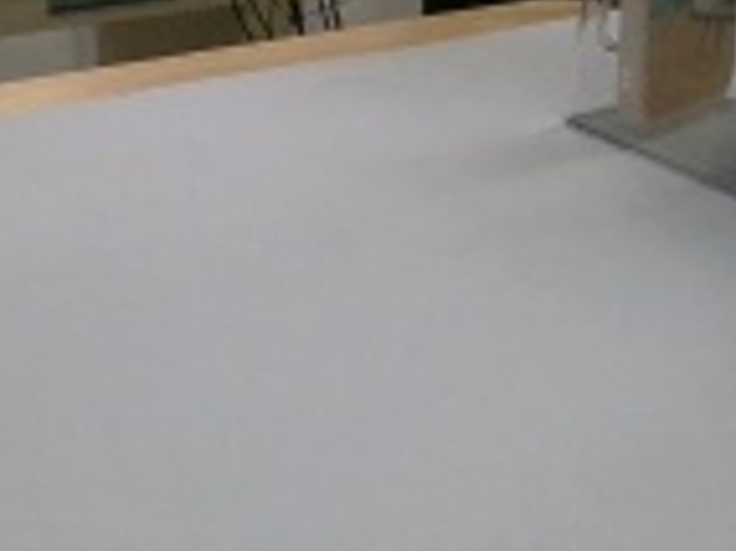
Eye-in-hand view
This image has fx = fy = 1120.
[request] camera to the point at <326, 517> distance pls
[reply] 25.2 cm
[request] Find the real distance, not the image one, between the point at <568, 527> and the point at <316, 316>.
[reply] 10.5 cm
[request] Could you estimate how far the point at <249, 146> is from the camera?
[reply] 44.7 cm
